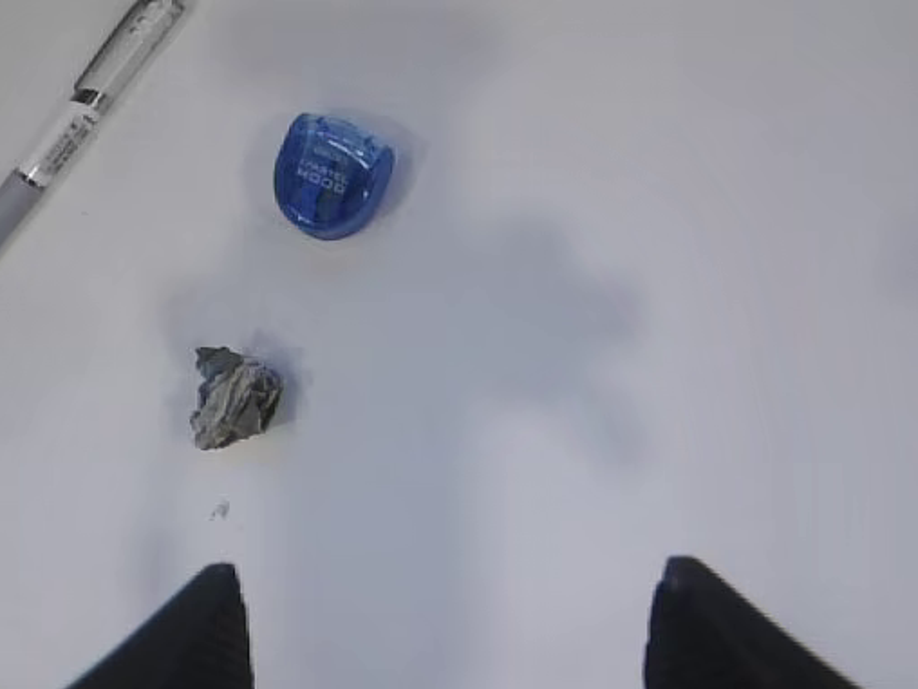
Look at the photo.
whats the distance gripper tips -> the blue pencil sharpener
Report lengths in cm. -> Around 21.1 centimeters to the blue pencil sharpener.
